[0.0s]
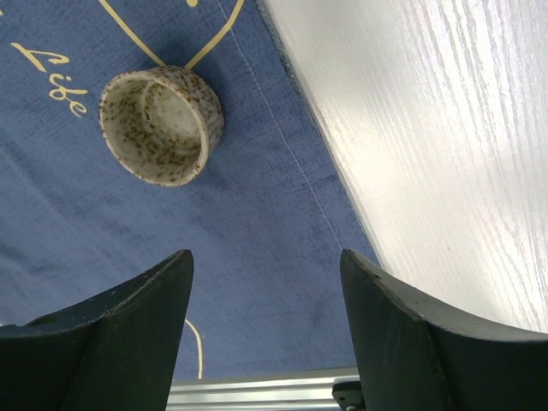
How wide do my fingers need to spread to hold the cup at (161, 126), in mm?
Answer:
77 mm
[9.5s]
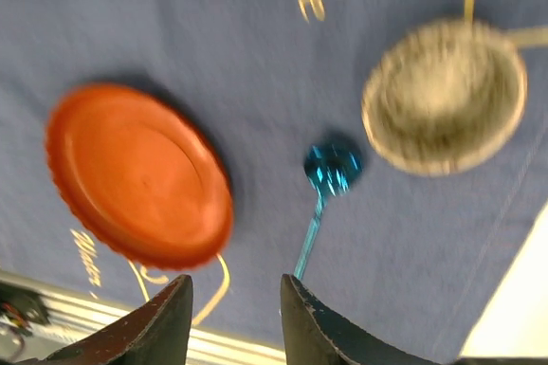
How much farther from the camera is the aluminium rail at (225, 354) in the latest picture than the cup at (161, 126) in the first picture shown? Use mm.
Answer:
230 mm
